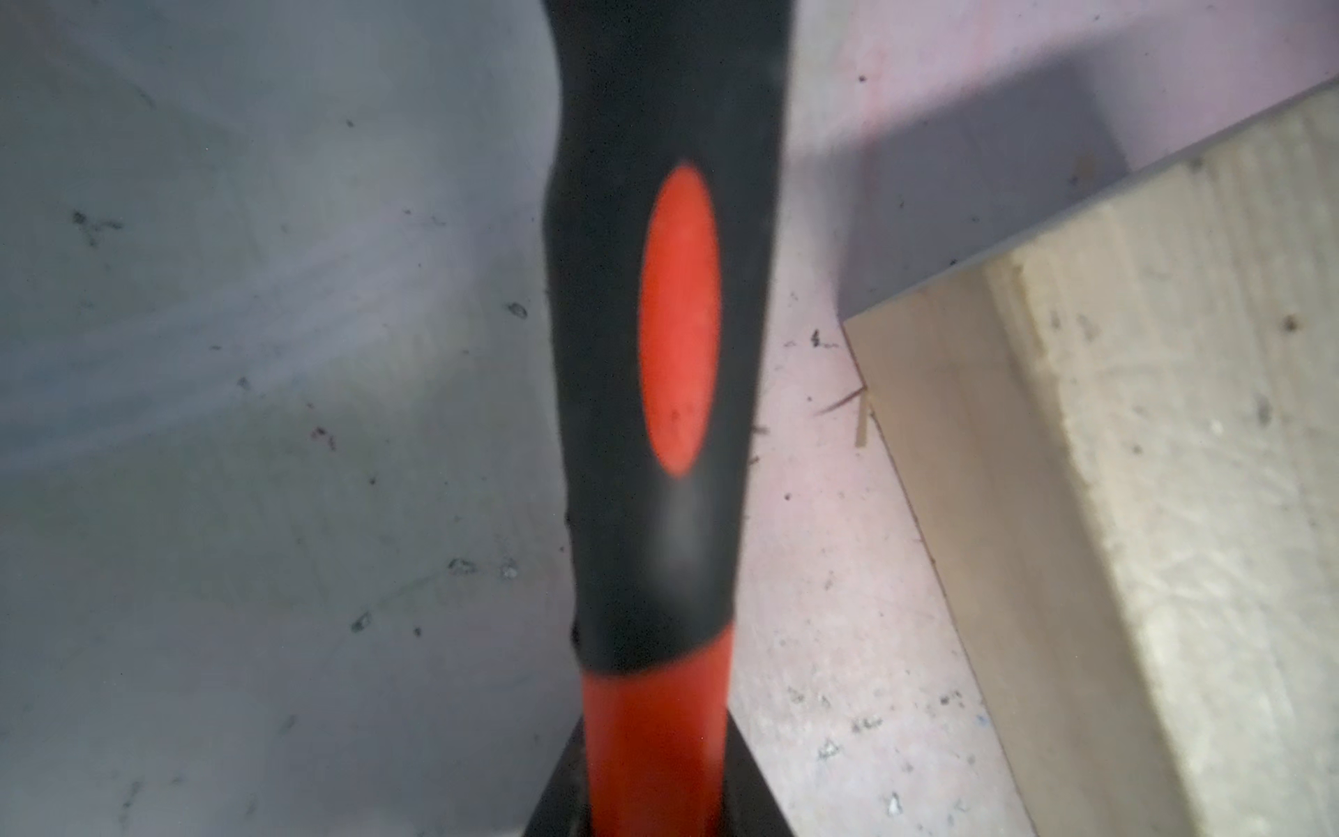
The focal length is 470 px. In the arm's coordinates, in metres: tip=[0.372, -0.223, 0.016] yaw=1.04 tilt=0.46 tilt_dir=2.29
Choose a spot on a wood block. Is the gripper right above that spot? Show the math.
Wood block: pixel (1104, 381)
Going straight down, the gripper lands at: (651, 705)
Offset right in the picture ≈ 0.059 m
Offset up in the picture ≈ 0.059 m
Picture right, in the arm's axes = (cos(yaw), sin(yaw)) = (cos(1.04), sin(1.04)) = (0.506, 0.862)
Picture up, in the arm's axes = (-sin(yaw), cos(yaw)) = (-0.862, 0.506)
Move = offset right · picture right + offset up · picture up = 0.059 · (0.506, 0.862) + 0.059 · (-0.862, 0.506) = (-0.021, 0.081) m
Target = tip + move = (0.372, -0.223) + (-0.021, 0.081) = (0.351, -0.142) m
Distance to move = √((-0.021)² + 0.081²) = 0.084 m
Lined up (within 0.02 m)? 0.084 ≥ 0.02, so no
